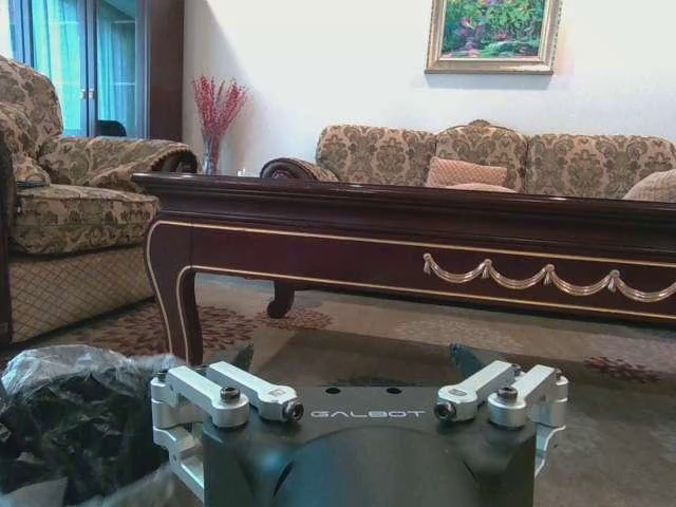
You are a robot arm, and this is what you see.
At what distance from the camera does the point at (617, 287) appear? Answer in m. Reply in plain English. That's 0.74 m.
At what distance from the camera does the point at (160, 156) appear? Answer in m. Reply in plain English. That's 1.60 m.
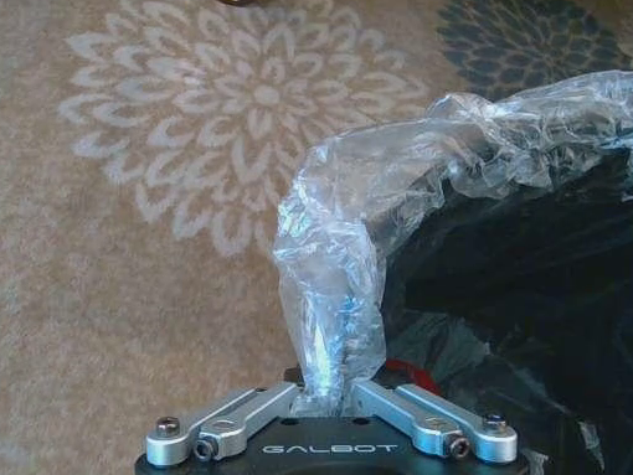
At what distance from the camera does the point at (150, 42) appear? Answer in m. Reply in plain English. That's 0.59 m.
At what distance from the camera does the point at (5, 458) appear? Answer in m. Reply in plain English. That's 0.36 m.
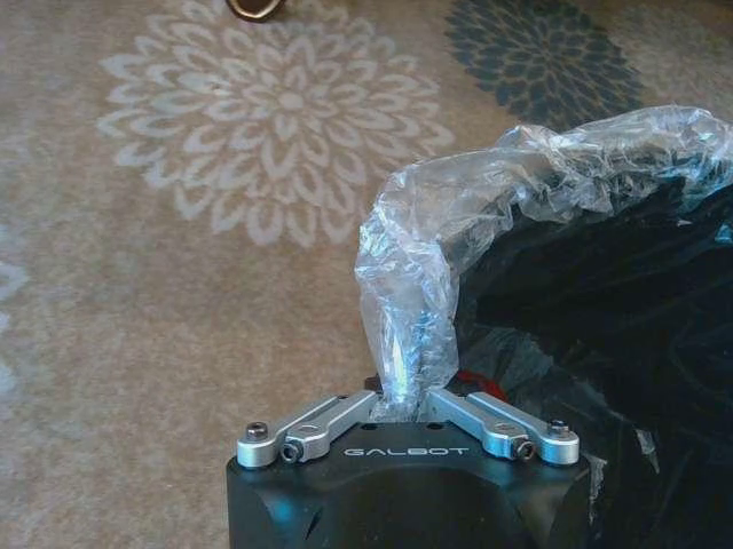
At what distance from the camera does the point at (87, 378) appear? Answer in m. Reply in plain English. That's 0.41 m.
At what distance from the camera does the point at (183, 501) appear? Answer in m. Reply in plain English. That's 0.39 m.
